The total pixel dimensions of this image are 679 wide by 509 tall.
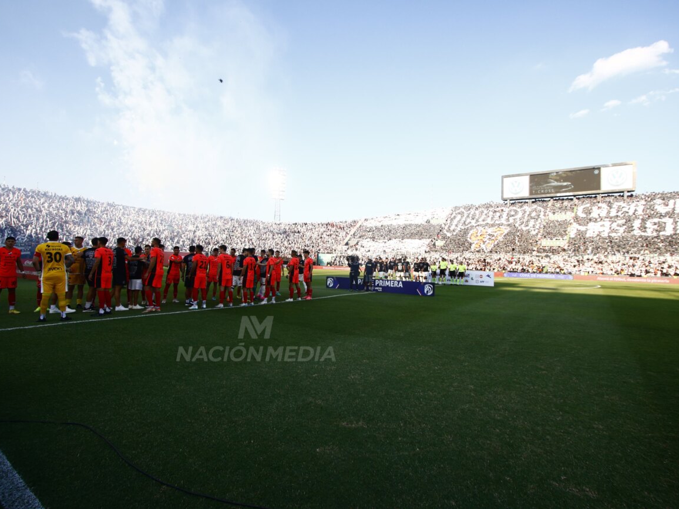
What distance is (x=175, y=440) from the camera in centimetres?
307

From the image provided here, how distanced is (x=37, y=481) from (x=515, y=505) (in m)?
3.16

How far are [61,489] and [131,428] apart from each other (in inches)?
32.2

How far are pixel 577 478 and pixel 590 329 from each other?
7.00 meters

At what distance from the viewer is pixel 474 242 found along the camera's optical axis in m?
48.3

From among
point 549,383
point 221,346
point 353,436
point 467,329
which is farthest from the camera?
point 467,329

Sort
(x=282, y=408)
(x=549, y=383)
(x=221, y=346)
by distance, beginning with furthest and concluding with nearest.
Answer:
(x=221, y=346)
(x=549, y=383)
(x=282, y=408)

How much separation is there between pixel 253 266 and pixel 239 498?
9.28 metres

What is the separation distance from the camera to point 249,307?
1095 cm

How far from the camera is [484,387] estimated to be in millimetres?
4365

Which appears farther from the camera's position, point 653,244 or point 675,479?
point 653,244

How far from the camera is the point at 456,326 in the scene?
27.4ft

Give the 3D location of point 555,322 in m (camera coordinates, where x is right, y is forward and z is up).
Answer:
(5.57, 9.08, -1.76)

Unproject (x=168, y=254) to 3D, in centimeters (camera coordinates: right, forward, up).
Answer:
(-1415, 3061, -2)

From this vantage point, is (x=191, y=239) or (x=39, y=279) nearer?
(x=39, y=279)

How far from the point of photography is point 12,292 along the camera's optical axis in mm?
8960

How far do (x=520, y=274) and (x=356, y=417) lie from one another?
1394 inches

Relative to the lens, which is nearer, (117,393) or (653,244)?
(117,393)

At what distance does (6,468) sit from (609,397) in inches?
225

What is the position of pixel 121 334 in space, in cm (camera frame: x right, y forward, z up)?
(-404, 691, -149)

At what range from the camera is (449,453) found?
288 centimetres

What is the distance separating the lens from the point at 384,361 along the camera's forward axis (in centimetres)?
542

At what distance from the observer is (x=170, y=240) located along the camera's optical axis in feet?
147
